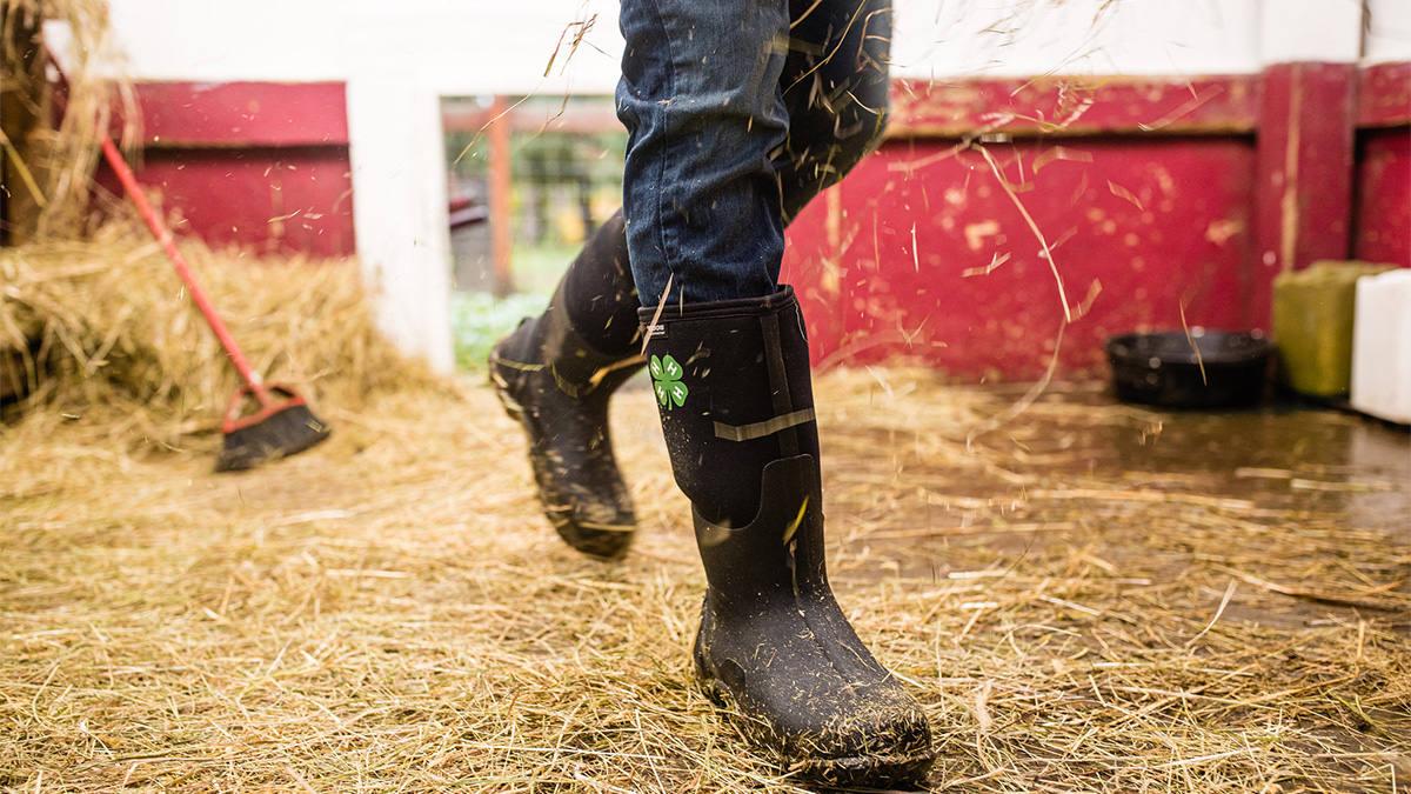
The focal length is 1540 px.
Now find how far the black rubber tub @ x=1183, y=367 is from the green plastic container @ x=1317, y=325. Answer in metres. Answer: 0.34 m
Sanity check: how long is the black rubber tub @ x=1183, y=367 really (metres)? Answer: 0.37 m
